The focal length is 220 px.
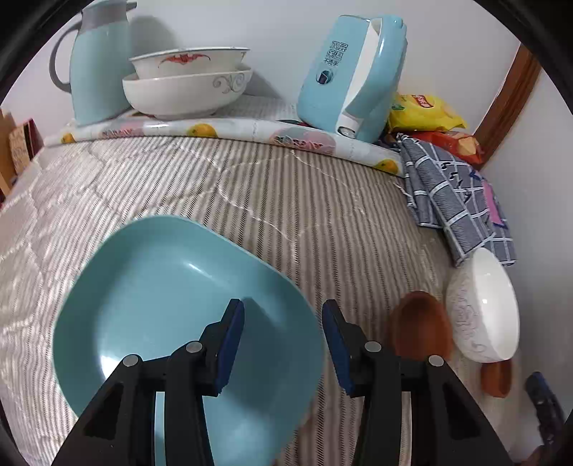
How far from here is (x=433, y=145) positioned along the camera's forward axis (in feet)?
0.797

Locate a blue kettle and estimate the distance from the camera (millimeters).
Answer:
(355, 75), 198 millimeters

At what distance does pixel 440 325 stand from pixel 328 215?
0.150m

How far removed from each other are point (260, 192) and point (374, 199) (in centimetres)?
13.7

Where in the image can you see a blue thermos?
(95,68)

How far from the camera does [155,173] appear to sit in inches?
7.67

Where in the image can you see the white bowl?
[484,308]

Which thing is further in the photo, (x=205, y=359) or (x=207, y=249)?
(x=207, y=249)

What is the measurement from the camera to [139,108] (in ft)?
0.652

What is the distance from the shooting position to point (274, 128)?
0.767ft

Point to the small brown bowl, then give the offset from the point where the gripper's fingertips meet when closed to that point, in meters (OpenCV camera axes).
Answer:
[419, 330], offset (0.117, 0.035, 0.022)

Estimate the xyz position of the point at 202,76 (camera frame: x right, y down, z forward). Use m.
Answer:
(-0.087, -0.189, 0.174)

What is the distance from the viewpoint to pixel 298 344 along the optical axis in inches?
4.67

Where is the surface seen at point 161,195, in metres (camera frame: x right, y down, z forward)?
(-0.115, -0.051, 0.182)

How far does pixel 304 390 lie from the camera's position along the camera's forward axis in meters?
0.103

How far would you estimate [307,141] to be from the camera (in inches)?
9.56

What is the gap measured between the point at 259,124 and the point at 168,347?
0.803 feet

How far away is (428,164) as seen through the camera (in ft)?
0.715

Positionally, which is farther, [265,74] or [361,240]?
[265,74]

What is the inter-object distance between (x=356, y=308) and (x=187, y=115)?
11.31 inches

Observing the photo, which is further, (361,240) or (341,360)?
(361,240)

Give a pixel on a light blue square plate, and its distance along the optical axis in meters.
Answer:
(154, 308), 0.119 meters
